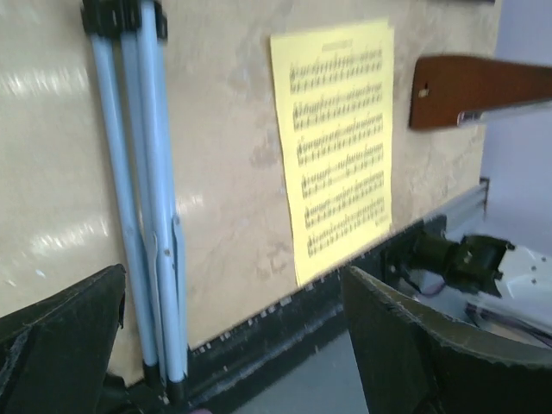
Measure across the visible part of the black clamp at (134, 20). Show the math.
Physical span ≈ 5.6 cm
Edges: (82, 20), (166, 20)
Span in pixels = 166 - 82 = 84 px
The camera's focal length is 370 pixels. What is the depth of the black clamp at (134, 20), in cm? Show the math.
Depth = focal length × physical span / span in pixels = 370 × 5.6 / 84 = 24.7 cm
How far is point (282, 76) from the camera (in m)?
0.389
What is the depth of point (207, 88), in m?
0.339
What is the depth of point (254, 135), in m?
0.385
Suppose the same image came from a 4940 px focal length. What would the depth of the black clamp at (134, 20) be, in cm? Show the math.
Depth = focal length × physical span / span in pixels = 4940 × 5.6 / 84 = 329.3 cm
